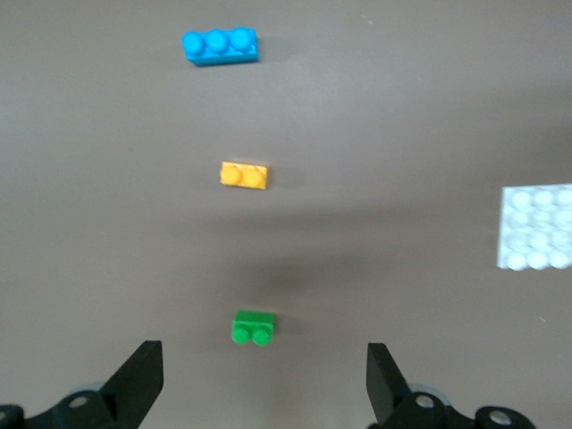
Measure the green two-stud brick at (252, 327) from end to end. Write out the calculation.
Actual size ≈ 6.4 cm
Endpoints: (233, 326), (274, 330)
Size in the image = sqrt((274 - 233)^2 + (330 - 326)^2) = 41 px
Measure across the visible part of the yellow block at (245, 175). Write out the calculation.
Actual size ≈ 6.6 cm
Endpoints: (220, 172), (266, 178)
Size in the image = sqrt((266 - 220)^2 + (178 - 172)^2) = 46 px
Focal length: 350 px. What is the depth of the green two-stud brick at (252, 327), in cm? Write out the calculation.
Depth = focal length * actual size / size in the image = 350 * 6.4 / 41 = 54.6 cm
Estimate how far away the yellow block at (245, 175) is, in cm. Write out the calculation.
Depth = focal length * actual size / size in the image = 350 * 6.6 / 46 = 50.2 cm
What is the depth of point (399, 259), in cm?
54.8
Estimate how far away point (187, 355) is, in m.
0.606
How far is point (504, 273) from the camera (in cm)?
54.7
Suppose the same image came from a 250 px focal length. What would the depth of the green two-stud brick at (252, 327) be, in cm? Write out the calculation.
Depth = focal length * actual size / size in the image = 250 * 6.4 / 41 = 39.0 cm
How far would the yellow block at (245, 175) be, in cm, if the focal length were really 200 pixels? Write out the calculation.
Depth = focal length * actual size / size in the image = 200 * 6.6 / 46 = 28.7 cm
